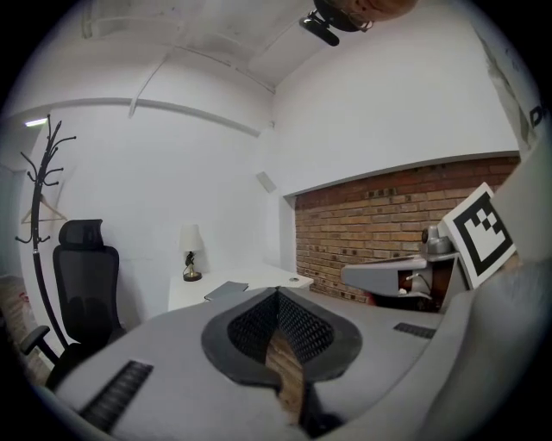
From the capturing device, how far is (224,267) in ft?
3.440

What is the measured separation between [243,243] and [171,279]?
2.200 feet

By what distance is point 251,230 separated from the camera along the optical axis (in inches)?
49.33

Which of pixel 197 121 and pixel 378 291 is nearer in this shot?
pixel 378 291

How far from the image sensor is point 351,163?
79.5 centimetres

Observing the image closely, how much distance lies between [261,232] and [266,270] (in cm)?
40.2

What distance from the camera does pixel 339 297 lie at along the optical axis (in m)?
0.952

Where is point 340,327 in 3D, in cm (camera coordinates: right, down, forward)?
(3.0, 5.1, 4.8)

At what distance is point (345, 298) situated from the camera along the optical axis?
91.1 cm

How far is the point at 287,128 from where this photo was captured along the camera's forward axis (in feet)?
4.212

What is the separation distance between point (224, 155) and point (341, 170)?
1.036 meters

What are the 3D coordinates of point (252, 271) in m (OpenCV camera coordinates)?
(-0.207, 0.426, 1.013)

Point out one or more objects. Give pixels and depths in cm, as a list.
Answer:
- notebook [226,290]: 63.3 cm
- small lamp [191,250]: 76.0 cm

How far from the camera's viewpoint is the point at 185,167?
0.894 meters

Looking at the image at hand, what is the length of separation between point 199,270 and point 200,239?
0.915 feet

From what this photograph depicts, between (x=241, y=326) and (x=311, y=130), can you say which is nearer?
(x=241, y=326)

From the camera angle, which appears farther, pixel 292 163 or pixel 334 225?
pixel 292 163

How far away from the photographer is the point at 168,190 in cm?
81.1
